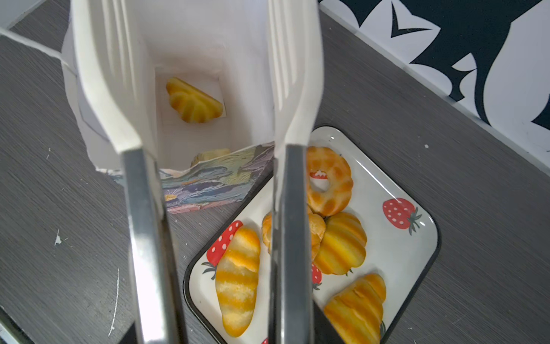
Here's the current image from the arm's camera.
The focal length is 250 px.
Seen from the camera, which is farther off, point (471,239) or point (153,253)?
point (471,239)
farther from camera: point (357,36) than point (460,342)?
Yep
How much further from the camera does point (534,235) appear to be than point (207,252), in centimetres? Round it. Number only.
15
Length of the straight line joining point (207,252) and point (460,342), in centimetres? Round it. Number only.
40
How far does point (523,298) lie from the point of view of this shot, in centimetres? Round it. Number only.
48
How far apart, point to point, are point (357,36) and point (153,253), in centimetres? Round it. Number only.
58
